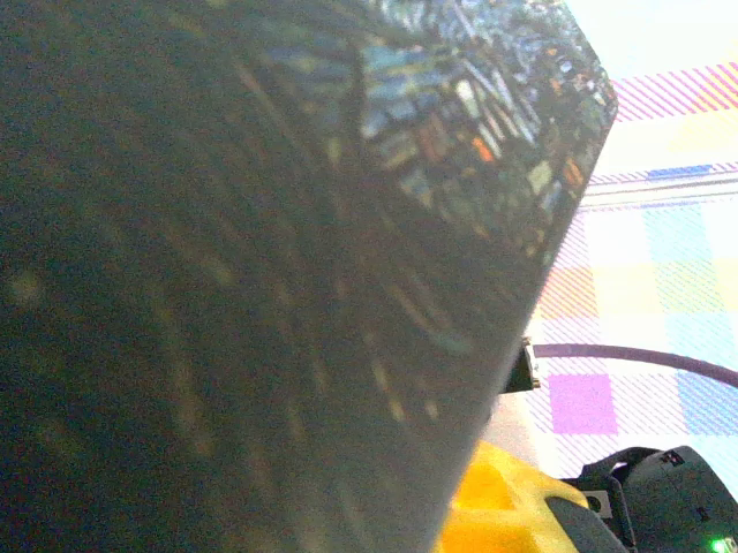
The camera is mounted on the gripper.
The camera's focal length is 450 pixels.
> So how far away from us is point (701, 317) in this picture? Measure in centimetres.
It's 68.0 cm away.
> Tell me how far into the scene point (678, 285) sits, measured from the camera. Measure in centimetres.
Somewhere near 70.4 cm.
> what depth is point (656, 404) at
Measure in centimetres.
Around 65.5 cm.
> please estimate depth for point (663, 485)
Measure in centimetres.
Somewhere near 20.6 cm.
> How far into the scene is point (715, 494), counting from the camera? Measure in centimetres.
Close to 19.7 cm.
